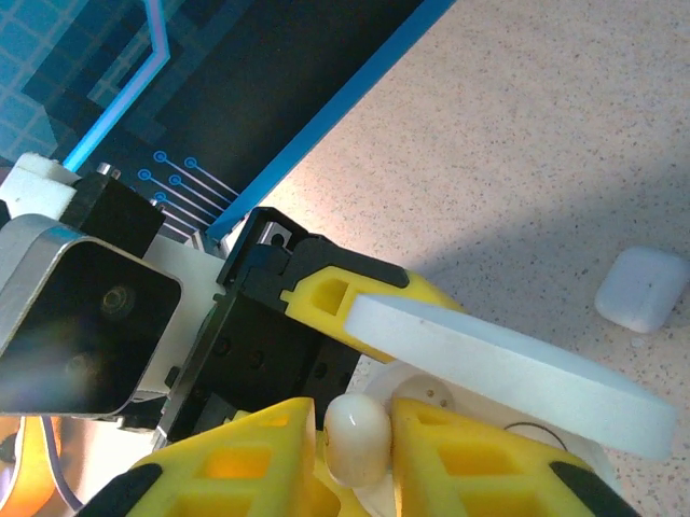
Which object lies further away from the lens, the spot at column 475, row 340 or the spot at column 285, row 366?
spot at column 285, row 366
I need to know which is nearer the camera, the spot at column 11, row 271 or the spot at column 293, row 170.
spot at column 11, row 271
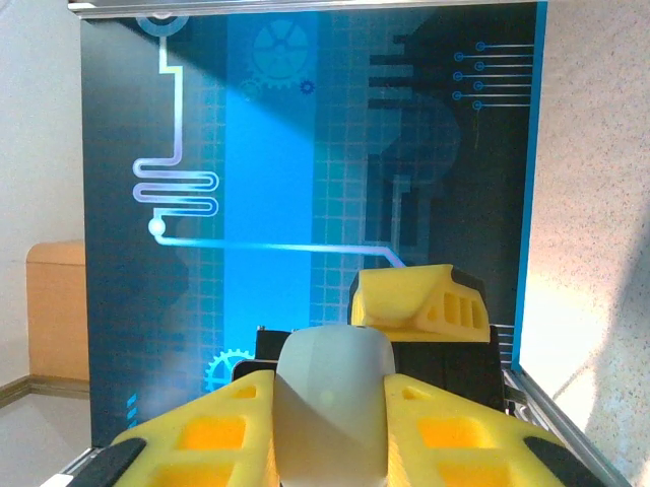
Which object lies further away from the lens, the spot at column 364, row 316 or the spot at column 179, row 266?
spot at column 179, row 266
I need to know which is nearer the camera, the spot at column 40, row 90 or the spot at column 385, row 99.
spot at column 385, row 99
